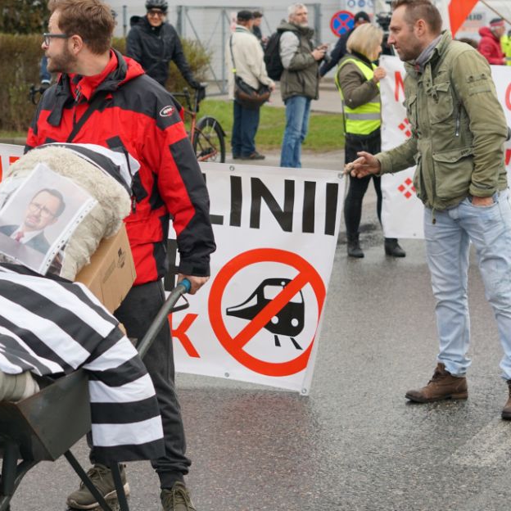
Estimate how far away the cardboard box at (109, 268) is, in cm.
390.2
